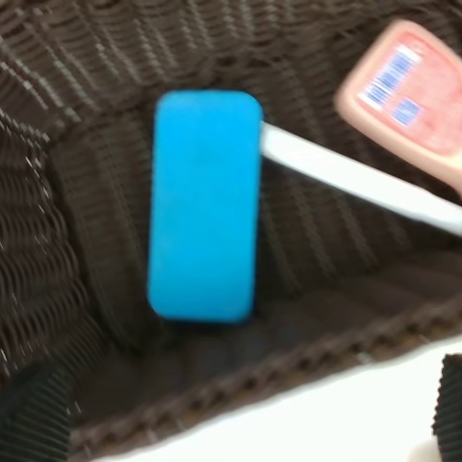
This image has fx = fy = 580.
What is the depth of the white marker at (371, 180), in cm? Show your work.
Physical size ≈ 1.6 cm
Edge pixels: (364, 199), (376, 170)
Apparent size = √((376 − 364)² + (199 − 170)²) = 31 px
Distance = focal length × physical size / apparent size = 580 × 1.6 / 31 = 29.9 cm
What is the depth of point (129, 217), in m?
0.316
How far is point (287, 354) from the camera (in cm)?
22.4
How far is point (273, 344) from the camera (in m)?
0.241
